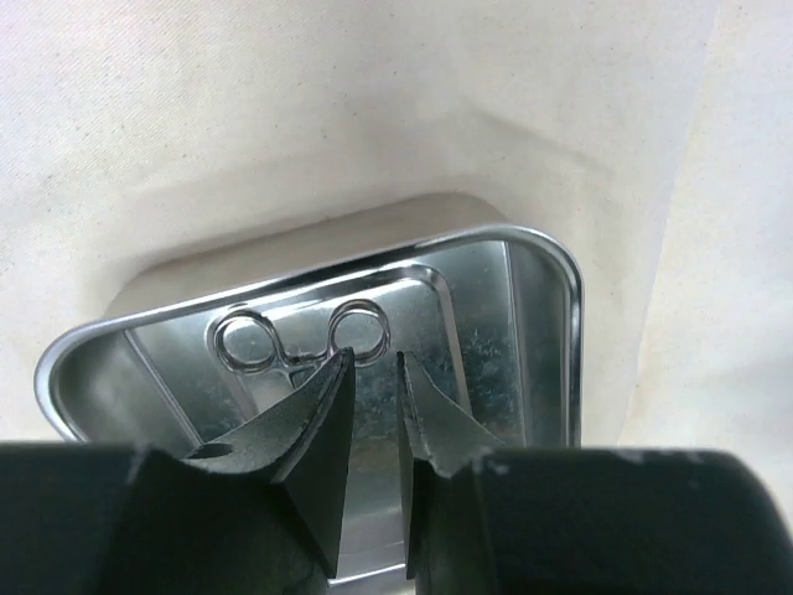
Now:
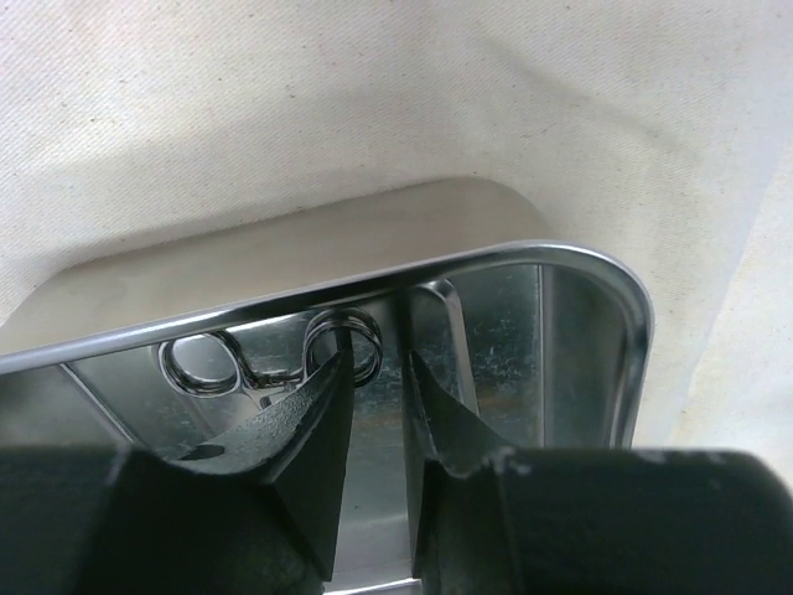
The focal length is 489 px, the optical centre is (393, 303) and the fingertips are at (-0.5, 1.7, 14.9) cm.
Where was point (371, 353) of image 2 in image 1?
[380, 334]
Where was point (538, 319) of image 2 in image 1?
[510, 303]
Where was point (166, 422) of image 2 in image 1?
[212, 401]
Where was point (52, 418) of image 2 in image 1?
[126, 389]
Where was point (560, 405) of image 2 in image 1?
[534, 382]
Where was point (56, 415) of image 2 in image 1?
[128, 388]
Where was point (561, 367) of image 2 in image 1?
[531, 346]
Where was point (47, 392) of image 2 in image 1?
[120, 364]
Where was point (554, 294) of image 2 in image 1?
[519, 279]
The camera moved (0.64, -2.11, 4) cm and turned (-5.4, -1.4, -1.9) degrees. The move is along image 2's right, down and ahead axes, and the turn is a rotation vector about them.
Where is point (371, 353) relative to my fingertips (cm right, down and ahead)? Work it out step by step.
Match in image 1: (380, 334)
Lens distortion: small
With the camera's turn undone = (380, 334) rotated by (5.4, 1.4, 1.9) degrees = (392, 288)
Disparity in y = 288 - 353 = -65 px
Pixels from centre = 288 - 303 = -15 px
Depth = (focal length * move down - pixels from centre * move ahead) / disparity = (489 * (-2.11) - (-15) * 4) / (-65) = (-1031.79 - (-60)) / (-65) = -971.79 / (-65) = 15.0 cm
Right of the camera = (x - centre x) * depth / focal length = (371 - 393) * 15.0 / 489 = -0.7 cm
Down from the camera = (y - centre y) * depth / focal length = (353 - 303) * 15.0 / 489 = 1.5 cm
Offset = (right, down, depth) - fingertips = (-0.7, 1.5, 15.0) - (-0.5, 1.7, 14.9) = (-0.2, -0.2, 0.1) cm
Would closing now pinch that exact spot? yes
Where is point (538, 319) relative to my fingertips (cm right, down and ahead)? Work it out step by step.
Match in image 1: (510, 303)
Lens distortion: small
With the camera's turn undone = (510, 303) rotated by (5.4, 1.4, 1.9) degrees = (524, 261)
Disparity in y = 261 - 319 = -58 px
Pixels from centre = 261 - 303 = -42 px
Depth = (focal length * move down - pixels from centre * move ahead) / disparity = (489 * (-2.11) - (-42) * 4) / (-58) = (-1031.79 - (-168)) / (-58) = -863.79 / (-58) = 14.9 cm
Right of the camera = (x - centre x) * depth / focal length = (538 - 393) * 14.9 / 489 = 4.4 cm
Down from the camera = (y - centre y) * depth / focal length = (319 - 303) * 14.9 / 489 = 0.5 cm
Offset = (right, down, depth) - fingertips = (4.4, 0.5, 14.9) - (-0.5, 1.7, 14.9) = (4.9, -1.2, 0.0) cm
Would closing now pinch that exact spot? maybe
